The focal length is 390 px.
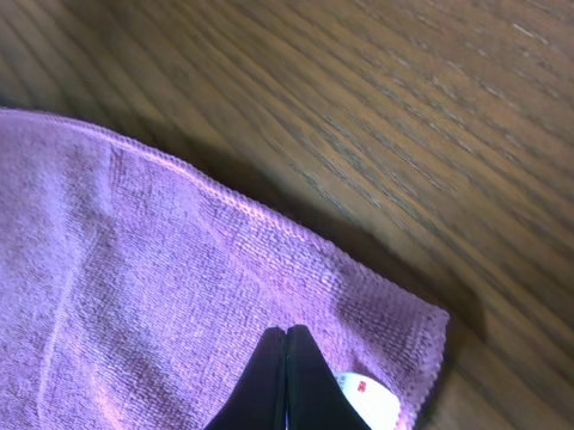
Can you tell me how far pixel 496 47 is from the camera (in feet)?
0.390

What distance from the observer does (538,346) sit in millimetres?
112

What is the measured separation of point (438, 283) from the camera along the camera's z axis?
12.2 cm

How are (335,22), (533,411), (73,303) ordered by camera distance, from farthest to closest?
(73,303) > (335,22) > (533,411)

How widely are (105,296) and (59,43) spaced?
12.5 cm

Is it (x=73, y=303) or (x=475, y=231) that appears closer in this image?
(x=475, y=231)

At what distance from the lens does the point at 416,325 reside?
0.389 feet

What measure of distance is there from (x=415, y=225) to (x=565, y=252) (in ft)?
0.135

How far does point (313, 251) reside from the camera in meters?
0.130

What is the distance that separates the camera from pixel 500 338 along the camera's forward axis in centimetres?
11.5

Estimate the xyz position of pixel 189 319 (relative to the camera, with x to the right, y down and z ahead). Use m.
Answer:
(-0.038, 0.041, 0.151)

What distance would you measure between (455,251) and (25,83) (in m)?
0.213

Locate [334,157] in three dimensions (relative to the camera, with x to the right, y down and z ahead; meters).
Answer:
(0.016, -0.020, 0.135)

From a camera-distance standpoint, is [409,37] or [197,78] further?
[197,78]

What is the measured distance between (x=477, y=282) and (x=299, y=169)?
6.8cm

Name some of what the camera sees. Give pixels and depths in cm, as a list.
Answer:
- small white tag [362,394]: 12.0 cm

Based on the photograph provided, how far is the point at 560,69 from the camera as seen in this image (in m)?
0.113

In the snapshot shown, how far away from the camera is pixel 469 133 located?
120 mm
